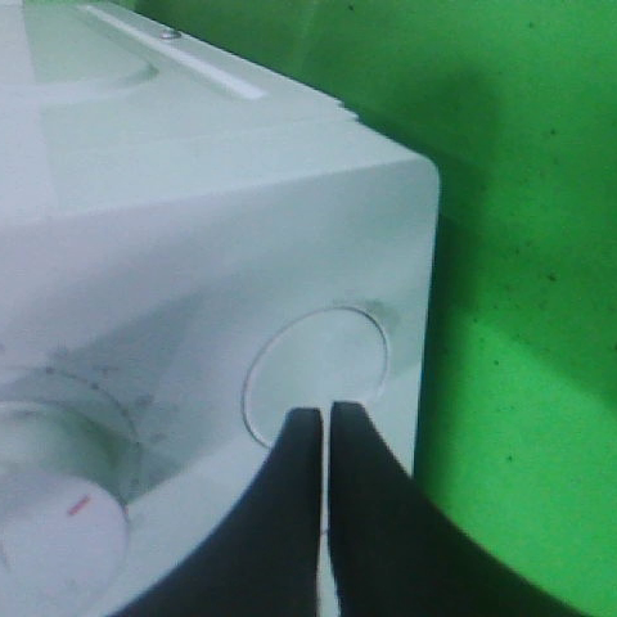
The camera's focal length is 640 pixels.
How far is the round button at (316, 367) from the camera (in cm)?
13.7
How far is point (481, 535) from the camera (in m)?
0.172
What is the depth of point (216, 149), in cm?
13.2
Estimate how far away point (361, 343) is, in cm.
13.8
